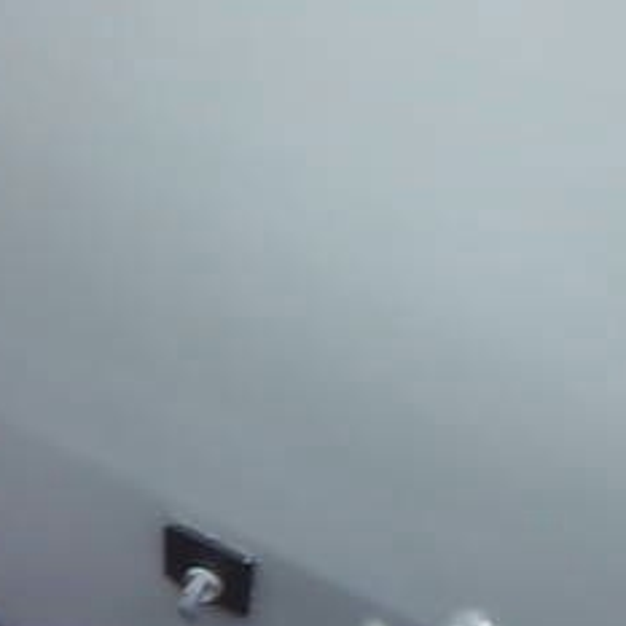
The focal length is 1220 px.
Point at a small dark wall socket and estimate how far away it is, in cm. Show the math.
Position in the image: (189, 552)
Edges: (164, 547), (251, 590)
Size in the image = √((251 - 164)² + (590 - 547)²) = 97 px
Actual size ≈ 8.7 cm
Distance = focal length · actual size / size in the image = 1220 · 8.7 / 97 = 109.4 cm
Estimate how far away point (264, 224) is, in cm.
82.8
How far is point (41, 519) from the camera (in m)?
1.143
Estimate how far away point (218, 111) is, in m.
0.795
